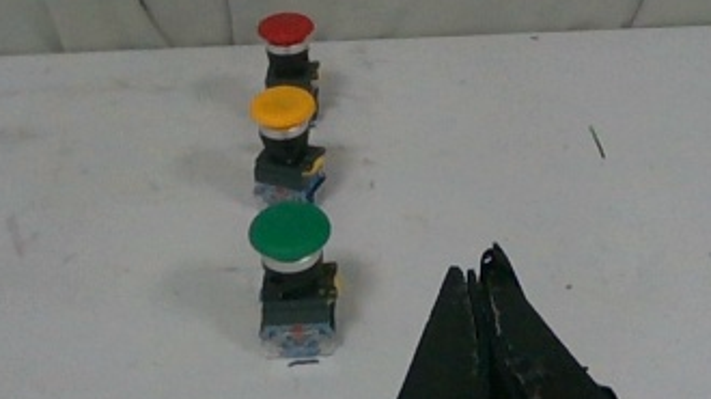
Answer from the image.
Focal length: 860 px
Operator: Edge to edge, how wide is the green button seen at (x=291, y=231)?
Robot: About 0.035 metres.
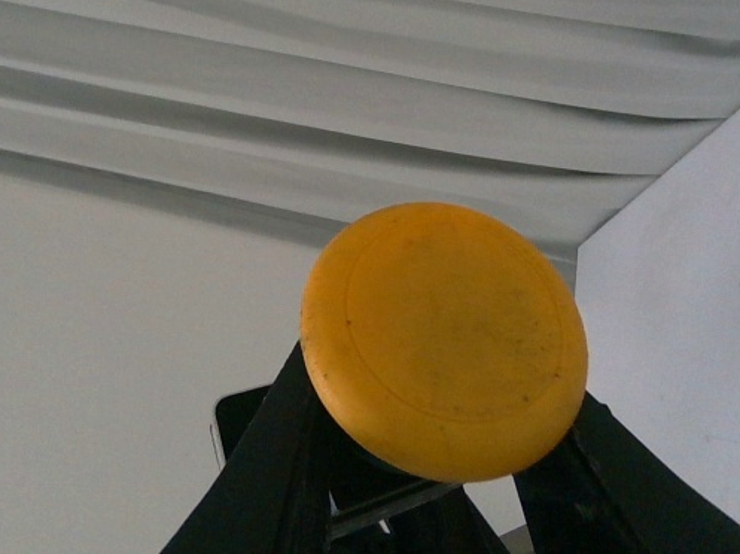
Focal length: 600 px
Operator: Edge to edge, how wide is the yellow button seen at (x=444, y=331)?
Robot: About 0.036 metres.
